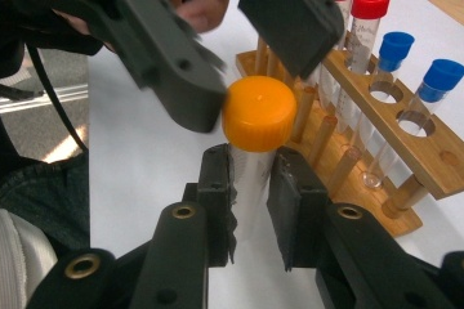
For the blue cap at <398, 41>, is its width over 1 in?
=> no
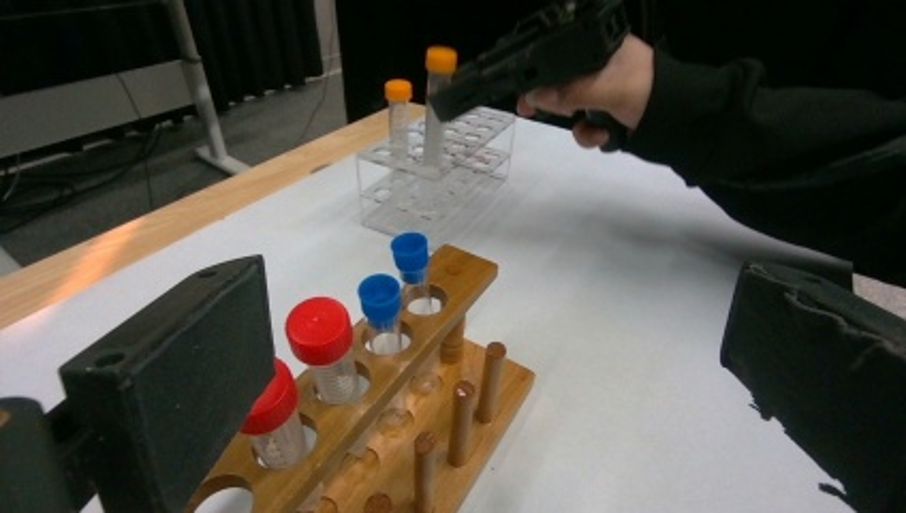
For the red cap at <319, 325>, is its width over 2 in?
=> no
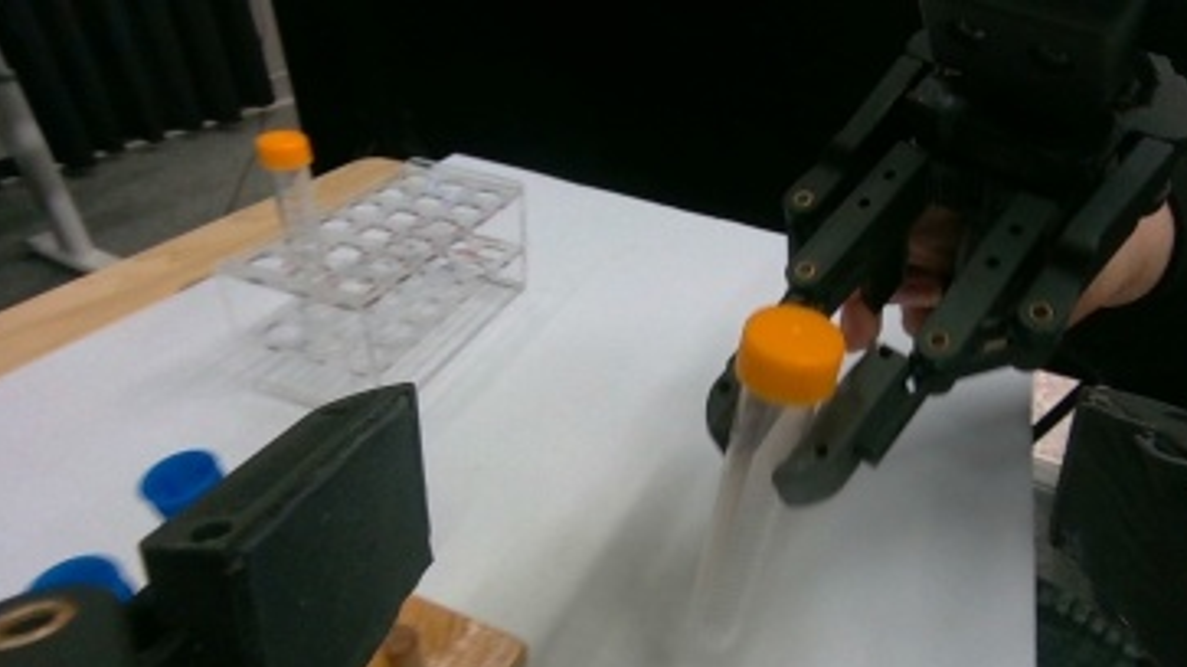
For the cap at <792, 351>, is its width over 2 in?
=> no
